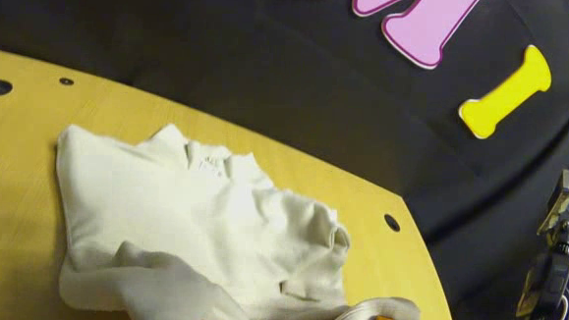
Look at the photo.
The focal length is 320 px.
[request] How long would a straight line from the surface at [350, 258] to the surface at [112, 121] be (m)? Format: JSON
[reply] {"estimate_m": 0.450}
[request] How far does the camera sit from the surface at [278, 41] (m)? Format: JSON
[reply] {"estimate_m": 0.457}
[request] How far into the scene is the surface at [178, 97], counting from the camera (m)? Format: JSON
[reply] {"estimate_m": 0.538}
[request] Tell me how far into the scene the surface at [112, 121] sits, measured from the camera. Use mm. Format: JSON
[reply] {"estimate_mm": 421}
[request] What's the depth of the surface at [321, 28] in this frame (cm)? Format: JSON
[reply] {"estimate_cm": 44.1}
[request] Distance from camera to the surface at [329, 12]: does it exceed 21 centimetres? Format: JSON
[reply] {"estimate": true}
